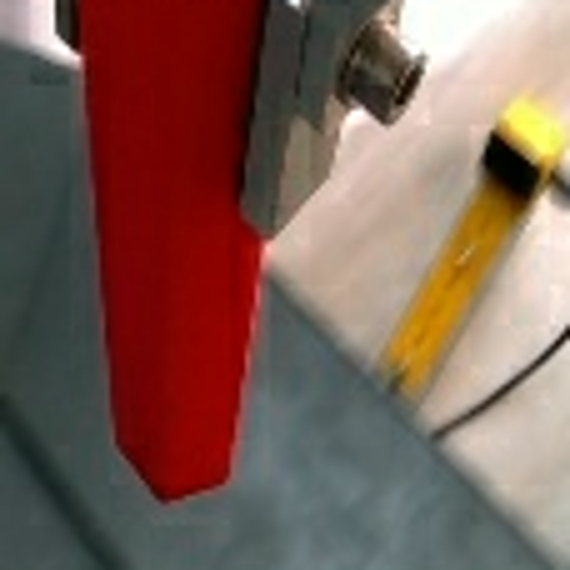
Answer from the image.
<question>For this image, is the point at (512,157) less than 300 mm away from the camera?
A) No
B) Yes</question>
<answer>A) No</answer>
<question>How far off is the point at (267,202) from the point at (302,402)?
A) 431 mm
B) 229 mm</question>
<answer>A) 431 mm</answer>
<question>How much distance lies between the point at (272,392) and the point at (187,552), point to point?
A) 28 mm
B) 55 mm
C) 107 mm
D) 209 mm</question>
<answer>C) 107 mm</answer>
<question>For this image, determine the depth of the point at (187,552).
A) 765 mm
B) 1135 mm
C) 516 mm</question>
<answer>C) 516 mm</answer>
